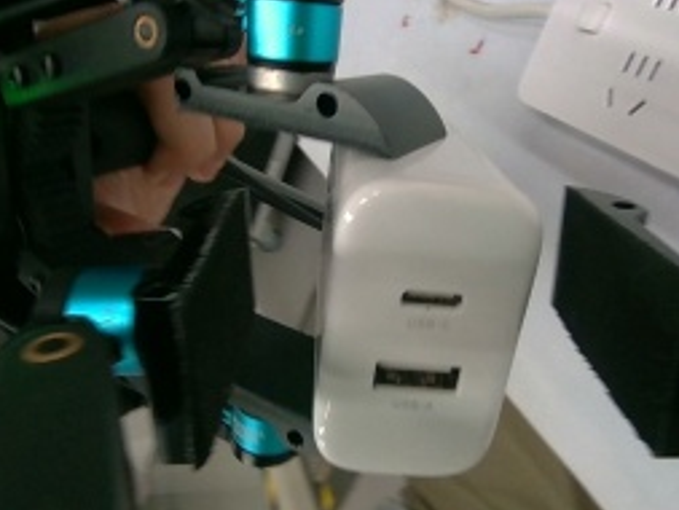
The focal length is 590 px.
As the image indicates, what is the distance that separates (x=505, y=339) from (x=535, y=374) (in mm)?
228

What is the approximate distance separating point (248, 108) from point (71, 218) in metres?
0.073

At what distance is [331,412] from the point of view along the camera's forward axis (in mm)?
73

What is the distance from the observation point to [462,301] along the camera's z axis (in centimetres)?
6.4

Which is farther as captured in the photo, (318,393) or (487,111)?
(487,111)

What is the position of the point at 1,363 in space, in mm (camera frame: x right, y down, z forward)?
(-44, 14, 77)

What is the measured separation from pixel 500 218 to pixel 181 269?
52mm

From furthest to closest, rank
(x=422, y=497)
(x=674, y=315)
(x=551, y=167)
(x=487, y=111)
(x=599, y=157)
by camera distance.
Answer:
(x=422, y=497) → (x=487, y=111) → (x=551, y=167) → (x=599, y=157) → (x=674, y=315)

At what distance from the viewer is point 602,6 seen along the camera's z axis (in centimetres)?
23.1

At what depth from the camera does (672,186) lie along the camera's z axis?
0.227m

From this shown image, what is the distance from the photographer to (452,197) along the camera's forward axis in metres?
0.060

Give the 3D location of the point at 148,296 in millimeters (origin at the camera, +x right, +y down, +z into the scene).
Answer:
(-28, 6, 86)

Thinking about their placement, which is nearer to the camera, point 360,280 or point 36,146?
point 360,280

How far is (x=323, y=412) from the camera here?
2.94 inches

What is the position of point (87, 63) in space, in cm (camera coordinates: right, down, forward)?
(-3.8, -2.9, 8.8)

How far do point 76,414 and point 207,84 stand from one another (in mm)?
46

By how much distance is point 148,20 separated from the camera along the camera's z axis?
80mm

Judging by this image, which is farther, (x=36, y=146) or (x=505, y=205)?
(x=36, y=146)

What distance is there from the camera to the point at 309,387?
0.322 ft

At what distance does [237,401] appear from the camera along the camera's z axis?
3.86 inches

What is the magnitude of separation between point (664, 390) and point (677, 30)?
0.164 meters

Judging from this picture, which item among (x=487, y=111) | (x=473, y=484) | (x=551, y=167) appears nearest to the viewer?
(x=551, y=167)
